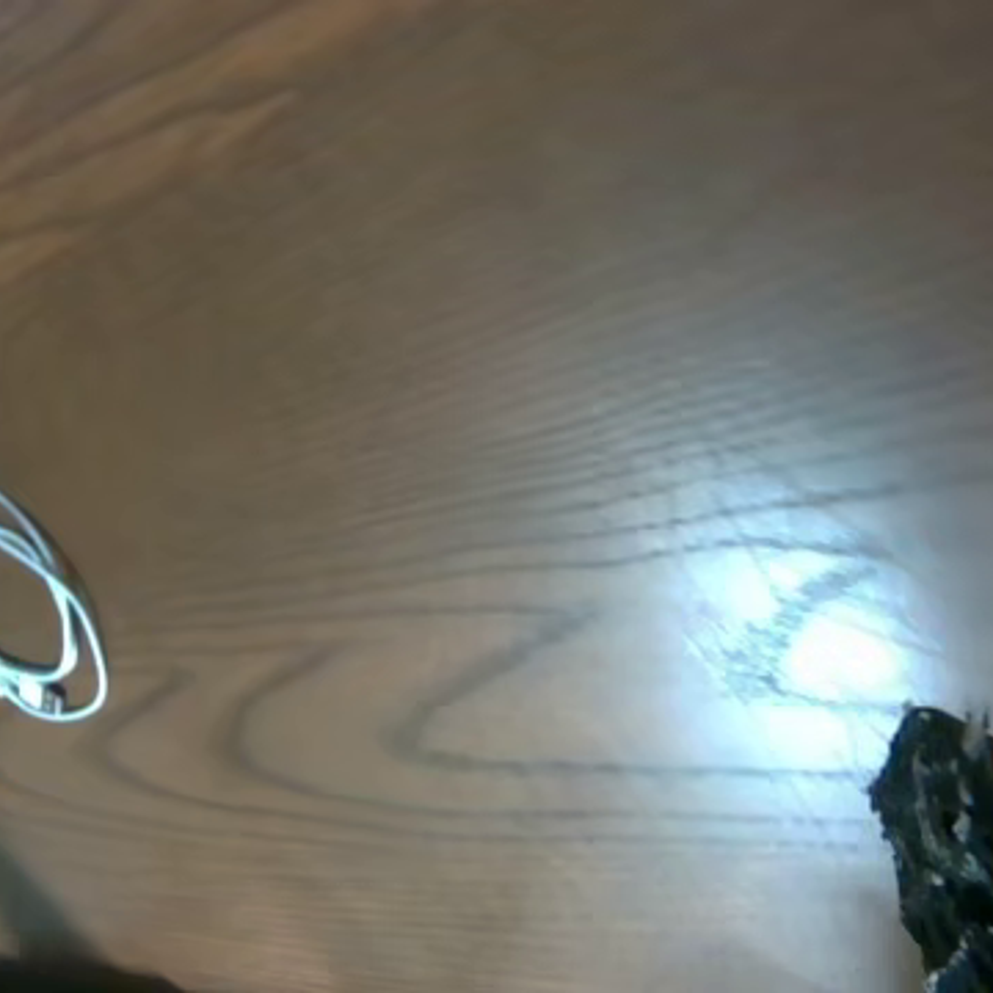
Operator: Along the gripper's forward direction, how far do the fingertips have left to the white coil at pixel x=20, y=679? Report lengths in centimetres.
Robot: 30.2 cm more.
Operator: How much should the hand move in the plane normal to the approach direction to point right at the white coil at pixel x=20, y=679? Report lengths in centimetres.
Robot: Aligning the claw with the white coil at pixel x=20, y=679 in the gripper frame takes 20.0 cm to the left and 20.5 cm down.
